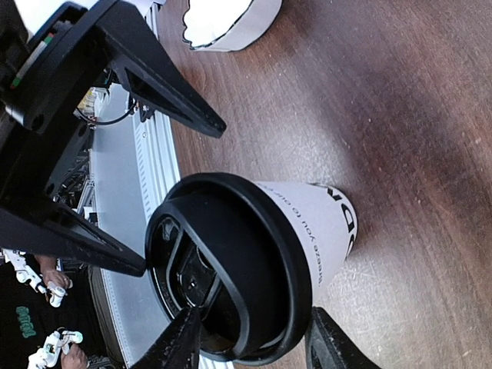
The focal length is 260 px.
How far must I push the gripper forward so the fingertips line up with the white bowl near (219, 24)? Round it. 21cm
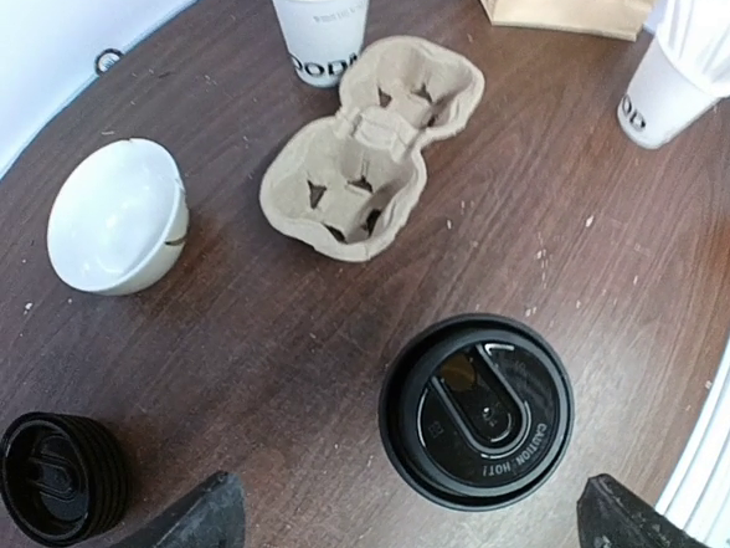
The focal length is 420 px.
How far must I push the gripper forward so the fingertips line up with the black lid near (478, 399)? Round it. 7cm
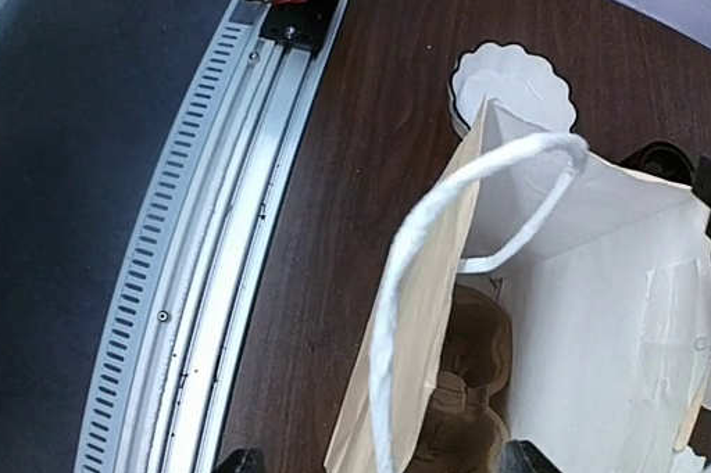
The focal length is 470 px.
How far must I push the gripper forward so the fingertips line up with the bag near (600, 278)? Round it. 16cm
